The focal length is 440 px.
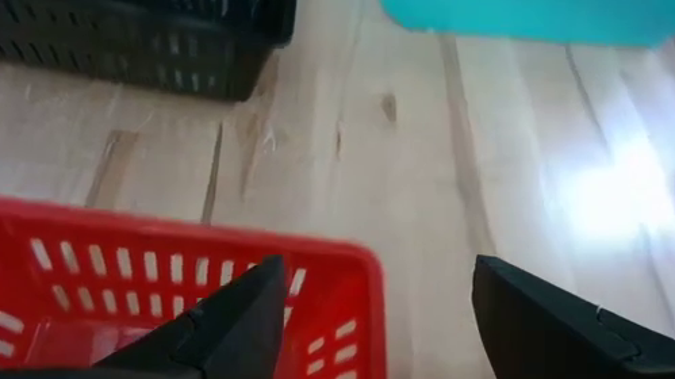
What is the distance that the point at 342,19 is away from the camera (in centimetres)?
26.5

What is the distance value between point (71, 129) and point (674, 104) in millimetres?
380

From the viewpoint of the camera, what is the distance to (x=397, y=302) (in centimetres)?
18.3

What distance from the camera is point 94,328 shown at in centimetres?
14.7

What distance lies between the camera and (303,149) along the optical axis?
21.0cm

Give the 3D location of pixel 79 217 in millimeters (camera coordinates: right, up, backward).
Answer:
(-66, -7, -113)

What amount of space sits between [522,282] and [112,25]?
6.34 inches

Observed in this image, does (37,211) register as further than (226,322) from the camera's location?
Yes

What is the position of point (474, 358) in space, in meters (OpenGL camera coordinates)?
(0.057, -0.070, -0.179)

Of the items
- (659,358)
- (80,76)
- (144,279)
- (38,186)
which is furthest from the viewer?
(80,76)

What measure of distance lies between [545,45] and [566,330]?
29.0cm

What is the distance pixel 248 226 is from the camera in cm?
18.3

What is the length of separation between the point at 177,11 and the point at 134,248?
0.524ft

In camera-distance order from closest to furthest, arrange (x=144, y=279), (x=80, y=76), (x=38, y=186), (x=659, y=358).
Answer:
(x=659, y=358), (x=144, y=279), (x=38, y=186), (x=80, y=76)

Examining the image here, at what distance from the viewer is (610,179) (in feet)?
0.837

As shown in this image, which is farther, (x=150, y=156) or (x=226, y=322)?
(x=150, y=156)

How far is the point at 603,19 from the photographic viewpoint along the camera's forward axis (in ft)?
0.988

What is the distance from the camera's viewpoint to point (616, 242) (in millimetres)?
231

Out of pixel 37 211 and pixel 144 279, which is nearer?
pixel 37 211

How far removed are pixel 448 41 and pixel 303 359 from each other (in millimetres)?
217

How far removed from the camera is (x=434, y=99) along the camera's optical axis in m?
0.251

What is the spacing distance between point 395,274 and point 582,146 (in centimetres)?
15.7

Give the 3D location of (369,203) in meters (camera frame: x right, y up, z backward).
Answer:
(0.015, -0.007, -0.204)
